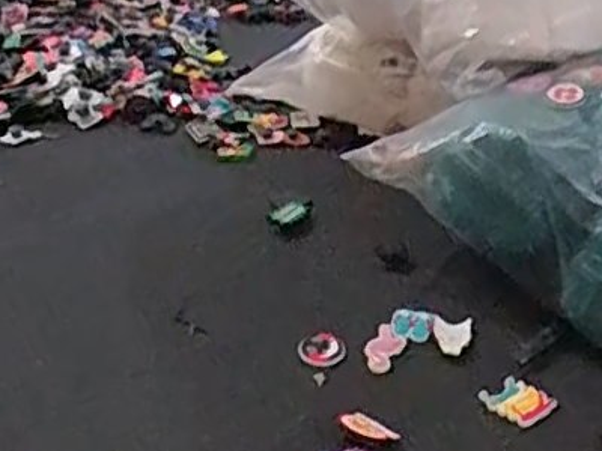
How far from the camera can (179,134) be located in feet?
2.451

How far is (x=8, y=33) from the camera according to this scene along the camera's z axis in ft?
2.943

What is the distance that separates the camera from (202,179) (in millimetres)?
680

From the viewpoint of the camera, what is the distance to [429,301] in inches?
21.56

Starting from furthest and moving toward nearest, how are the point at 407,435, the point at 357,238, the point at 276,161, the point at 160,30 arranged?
the point at 160,30 → the point at 276,161 → the point at 357,238 → the point at 407,435

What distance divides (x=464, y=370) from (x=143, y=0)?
2.068ft

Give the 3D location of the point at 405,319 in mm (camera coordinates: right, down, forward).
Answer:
(61, 55, 531)

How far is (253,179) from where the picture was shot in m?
0.674

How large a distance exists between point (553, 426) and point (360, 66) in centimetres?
35.2

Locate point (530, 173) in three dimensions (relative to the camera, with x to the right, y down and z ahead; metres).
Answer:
(0.128, -0.029, 0.502)

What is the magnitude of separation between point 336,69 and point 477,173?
0.238 metres

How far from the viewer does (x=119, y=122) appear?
764 mm

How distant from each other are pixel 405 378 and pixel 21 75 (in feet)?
1.559

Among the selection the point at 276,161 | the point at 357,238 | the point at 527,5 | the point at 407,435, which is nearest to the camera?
the point at 407,435

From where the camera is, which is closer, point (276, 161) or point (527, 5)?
point (527, 5)

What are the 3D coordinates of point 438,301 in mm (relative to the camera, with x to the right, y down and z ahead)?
(83, 46, 548)

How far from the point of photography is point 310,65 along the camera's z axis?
2.430 feet

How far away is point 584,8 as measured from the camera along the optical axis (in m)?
0.561

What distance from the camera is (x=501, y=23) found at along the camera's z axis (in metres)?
0.548

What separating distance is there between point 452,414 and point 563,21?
0.255 meters

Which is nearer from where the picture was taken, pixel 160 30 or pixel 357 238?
pixel 357 238

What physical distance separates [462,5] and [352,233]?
0.536ft
